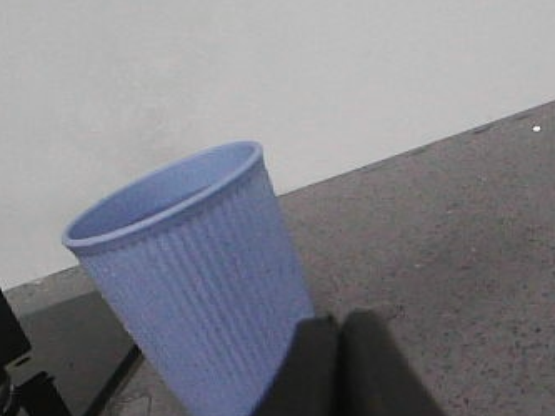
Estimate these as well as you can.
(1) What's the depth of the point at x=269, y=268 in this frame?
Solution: Roughly 30.4 cm
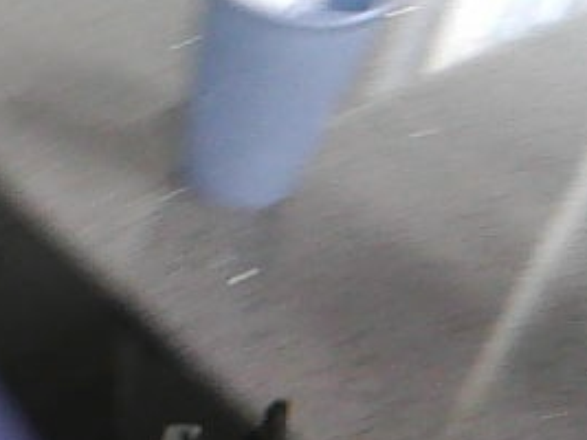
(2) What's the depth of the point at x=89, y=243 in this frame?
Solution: Roughly 46.4 cm
